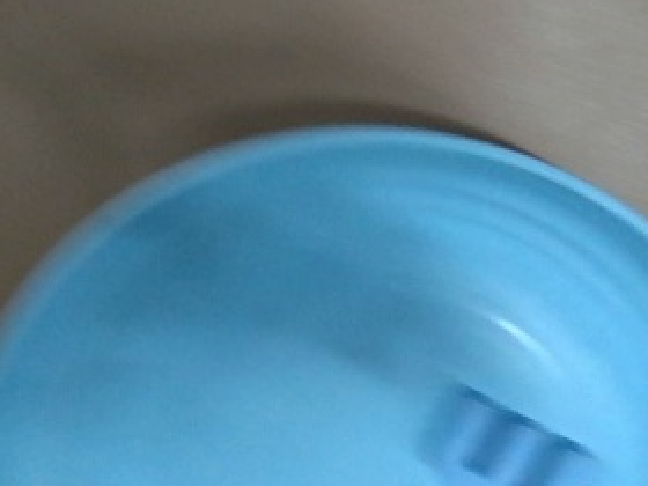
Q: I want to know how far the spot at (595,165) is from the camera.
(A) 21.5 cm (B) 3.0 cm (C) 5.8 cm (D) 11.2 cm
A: A
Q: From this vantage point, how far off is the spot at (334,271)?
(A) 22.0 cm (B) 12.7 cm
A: A
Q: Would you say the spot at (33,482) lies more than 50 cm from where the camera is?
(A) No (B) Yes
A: A
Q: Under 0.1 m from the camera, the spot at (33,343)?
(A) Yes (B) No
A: B
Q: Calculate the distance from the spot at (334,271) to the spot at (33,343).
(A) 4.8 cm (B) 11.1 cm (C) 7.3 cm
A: C
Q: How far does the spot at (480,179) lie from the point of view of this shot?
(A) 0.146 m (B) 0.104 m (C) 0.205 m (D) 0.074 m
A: C
